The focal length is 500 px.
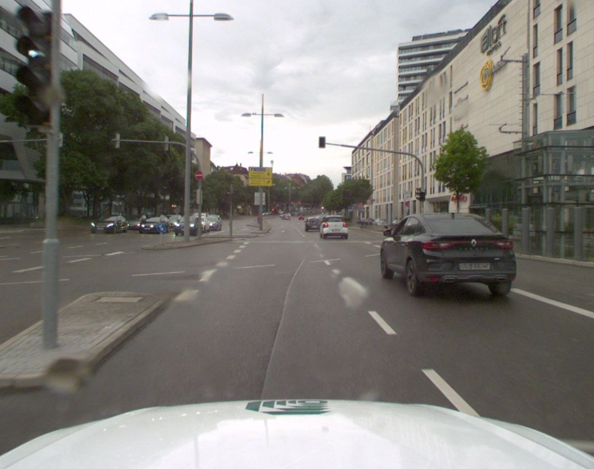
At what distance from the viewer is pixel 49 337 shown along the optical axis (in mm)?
6055

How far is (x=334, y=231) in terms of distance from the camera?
32.1 metres

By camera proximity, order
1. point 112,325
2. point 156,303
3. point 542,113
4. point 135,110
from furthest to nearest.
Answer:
1. point 135,110
2. point 542,113
3. point 156,303
4. point 112,325

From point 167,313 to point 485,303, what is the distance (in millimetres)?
5351

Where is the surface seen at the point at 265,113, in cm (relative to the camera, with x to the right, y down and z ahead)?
(-354, -1291, 5318)

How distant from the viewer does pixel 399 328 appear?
693 centimetres

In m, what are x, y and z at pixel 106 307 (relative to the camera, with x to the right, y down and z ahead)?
(-3.08, 1.15, 8.00)

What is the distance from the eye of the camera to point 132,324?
6.85 metres

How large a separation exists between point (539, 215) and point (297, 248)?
32.7 feet

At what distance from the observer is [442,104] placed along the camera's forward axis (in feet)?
220

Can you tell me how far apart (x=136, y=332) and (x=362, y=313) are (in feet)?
11.4

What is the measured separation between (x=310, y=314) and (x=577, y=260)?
37.2 feet

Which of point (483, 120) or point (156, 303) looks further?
point (483, 120)

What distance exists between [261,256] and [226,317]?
10521mm

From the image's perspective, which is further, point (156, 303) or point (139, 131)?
point (139, 131)

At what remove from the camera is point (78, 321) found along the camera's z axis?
22.7 feet

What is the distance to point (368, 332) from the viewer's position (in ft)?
22.1

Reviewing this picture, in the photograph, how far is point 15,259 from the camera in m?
17.4

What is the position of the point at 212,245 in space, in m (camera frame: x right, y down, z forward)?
(-4.31, 0.51, 25.03)

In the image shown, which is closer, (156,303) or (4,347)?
(4,347)

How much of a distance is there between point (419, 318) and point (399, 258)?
2.69m

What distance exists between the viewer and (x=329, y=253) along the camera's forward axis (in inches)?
794

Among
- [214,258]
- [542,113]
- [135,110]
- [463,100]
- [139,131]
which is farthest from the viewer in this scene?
[463,100]
